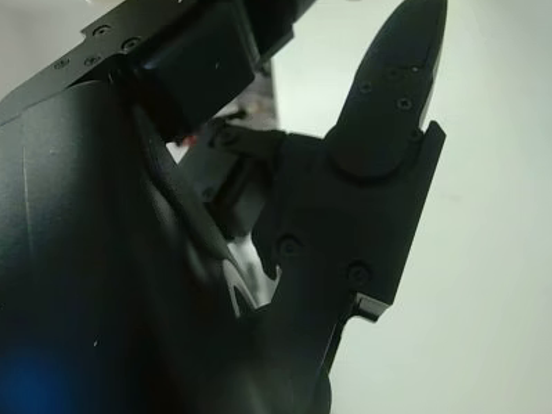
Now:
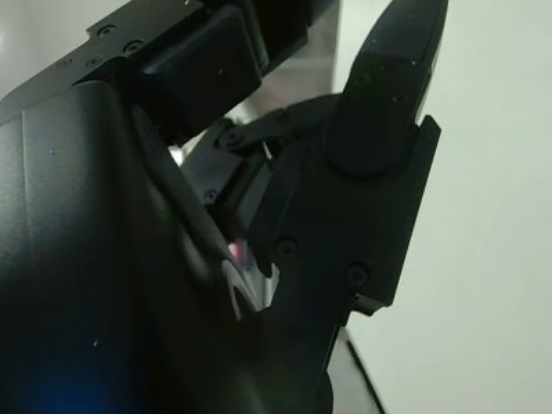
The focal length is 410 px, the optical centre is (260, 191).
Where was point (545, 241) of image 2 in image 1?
[424, 346]
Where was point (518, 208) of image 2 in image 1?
[397, 311]
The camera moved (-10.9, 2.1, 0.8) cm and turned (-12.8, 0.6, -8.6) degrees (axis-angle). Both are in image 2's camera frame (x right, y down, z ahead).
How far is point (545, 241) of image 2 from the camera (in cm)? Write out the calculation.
Match in image 1: (424, 346)
Lens distortion: small
Corrected for the turn = (424, 346) rotated by (12.8, -0.6, 8.6) degrees = (392, 268)
Parallax in x = 392 - 545 = -153 px
Pixels from centre = 392 - 260 = 132 px
Depth = (focal length · move right - pixels from centre · move ahead) / parallax = (410 · (-10.9) - 132 · 0.8) / (-153) = (-4469 - 105.6) / (-153) = -4574.6 / (-153) = 29.9 cm
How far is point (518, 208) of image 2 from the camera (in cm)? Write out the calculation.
Match in image 1: (397, 311)
Lens distortion: small
Corrected for the turn = (397, 311) rotated by (12.8, -0.6, 8.6) degrees = (375, 234)
Parallax in x = 375 - 518 = -143 px
Pixels from centre = 375 - 260 = 115 px
Depth = (focal length · move right - pixels from centre · move ahead) / parallax = (410 · (-10.9) - 115 · 0.8) / (-143) = (-4469 - 92) / (-143) = -4561 / (-143) = 31.9 cm
